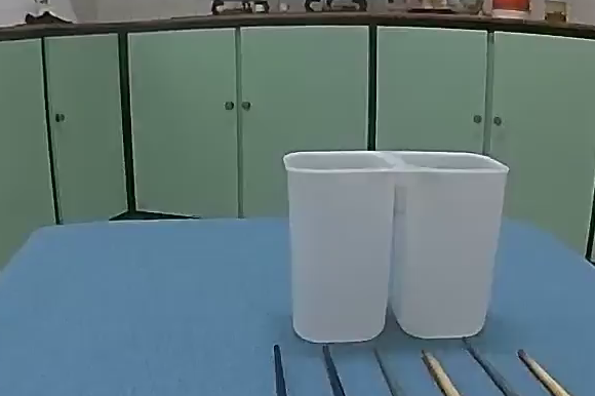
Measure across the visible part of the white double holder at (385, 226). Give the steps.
Real span ≈ 14.2 cm
Edge pixels: (290, 247), (497, 245)
Span in the image = √((497 - 290)² + (247 - 245)²) = 207 px
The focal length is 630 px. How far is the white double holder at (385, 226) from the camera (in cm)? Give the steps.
Distance = focal length · real span / span in the image = 630 · 14.2 / 207 = 43.2 cm
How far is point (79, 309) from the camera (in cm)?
48.4
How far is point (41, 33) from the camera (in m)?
1.829
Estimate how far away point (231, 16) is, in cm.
201.1
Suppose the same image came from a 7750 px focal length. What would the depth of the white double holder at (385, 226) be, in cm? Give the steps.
Distance = focal length · real span / span in the image = 7750 · 14.2 / 207 = 531.6 cm
